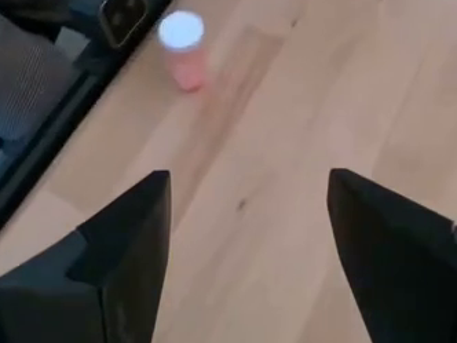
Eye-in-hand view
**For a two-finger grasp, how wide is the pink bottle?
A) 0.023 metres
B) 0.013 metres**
A

